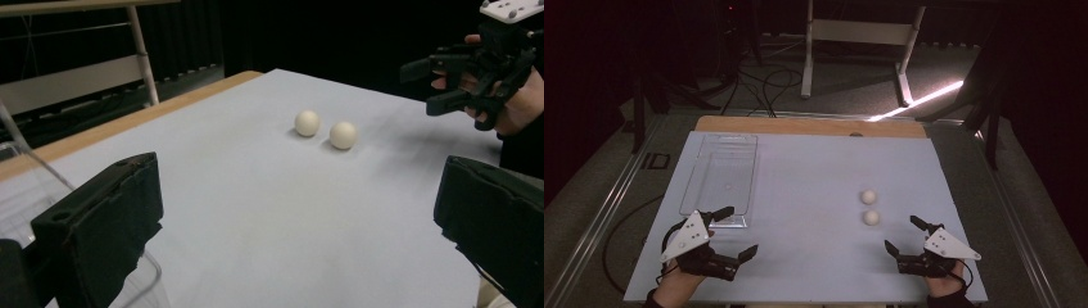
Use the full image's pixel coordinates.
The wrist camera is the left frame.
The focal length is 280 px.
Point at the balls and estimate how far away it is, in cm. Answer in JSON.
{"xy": [307, 122], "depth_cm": 42.6}
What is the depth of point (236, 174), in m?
0.368
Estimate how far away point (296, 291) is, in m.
0.235
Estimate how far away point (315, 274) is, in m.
0.247
